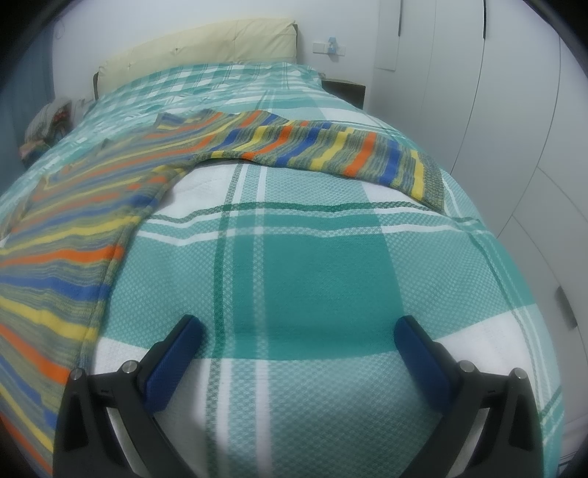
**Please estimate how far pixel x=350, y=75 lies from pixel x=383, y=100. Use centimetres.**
38.1 cm

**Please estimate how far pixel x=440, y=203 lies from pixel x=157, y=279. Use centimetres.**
21.4 cm

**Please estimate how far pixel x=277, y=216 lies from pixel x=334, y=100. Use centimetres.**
37.0 cm

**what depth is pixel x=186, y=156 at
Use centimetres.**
20.0 cm

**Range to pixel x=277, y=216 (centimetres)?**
14.1 cm

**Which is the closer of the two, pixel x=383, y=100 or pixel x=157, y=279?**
pixel x=157, y=279

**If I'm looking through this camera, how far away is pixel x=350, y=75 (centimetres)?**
139.5 cm

